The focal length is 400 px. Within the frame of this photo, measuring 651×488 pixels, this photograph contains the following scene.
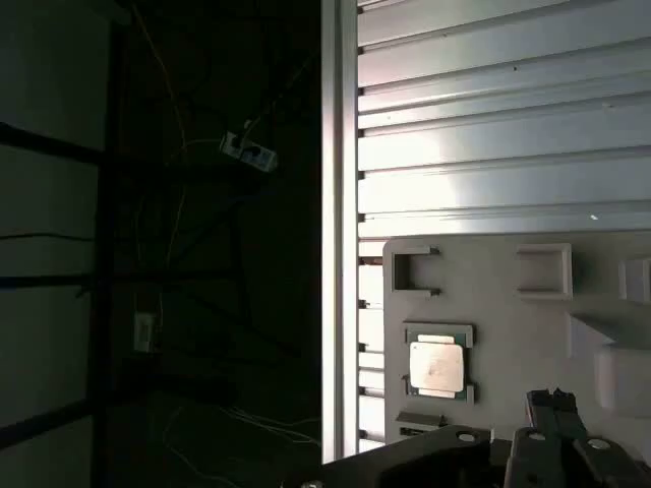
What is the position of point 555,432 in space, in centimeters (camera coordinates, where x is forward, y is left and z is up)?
(10.4, -6.1, -4.7)

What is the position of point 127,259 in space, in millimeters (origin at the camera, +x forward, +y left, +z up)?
(1536, 750, -30)

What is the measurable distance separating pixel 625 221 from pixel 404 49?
0.720 ft

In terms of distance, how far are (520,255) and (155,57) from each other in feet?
5.399

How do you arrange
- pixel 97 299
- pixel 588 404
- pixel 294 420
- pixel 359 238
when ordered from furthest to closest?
pixel 97 299
pixel 294 420
pixel 359 238
pixel 588 404

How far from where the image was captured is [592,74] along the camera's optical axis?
0.294 m

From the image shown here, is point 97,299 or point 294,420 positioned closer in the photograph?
point 294,420

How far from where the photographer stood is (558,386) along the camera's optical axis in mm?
290

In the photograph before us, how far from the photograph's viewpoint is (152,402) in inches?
58.02

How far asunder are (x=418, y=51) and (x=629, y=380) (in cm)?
28.8

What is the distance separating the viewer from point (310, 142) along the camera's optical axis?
4.091 ft

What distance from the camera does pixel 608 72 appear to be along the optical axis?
0.952 ft

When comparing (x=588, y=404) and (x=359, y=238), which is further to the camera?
(x=359, y=238)

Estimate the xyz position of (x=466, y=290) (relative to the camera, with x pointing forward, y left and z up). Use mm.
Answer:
(314, -111, -30)

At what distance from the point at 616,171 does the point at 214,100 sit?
1.350 meters

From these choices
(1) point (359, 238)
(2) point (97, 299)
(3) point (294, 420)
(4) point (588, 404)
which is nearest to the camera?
(4) point (588, 404)

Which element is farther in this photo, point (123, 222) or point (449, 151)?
point (123, 222)

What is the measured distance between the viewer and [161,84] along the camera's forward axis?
151.3cm

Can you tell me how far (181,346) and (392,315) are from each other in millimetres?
1262

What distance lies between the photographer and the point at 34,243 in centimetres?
131.2

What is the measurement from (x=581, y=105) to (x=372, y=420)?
0.298 meters

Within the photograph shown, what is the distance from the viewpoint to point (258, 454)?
129.0 cm

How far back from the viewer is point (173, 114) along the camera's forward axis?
4.844 feet
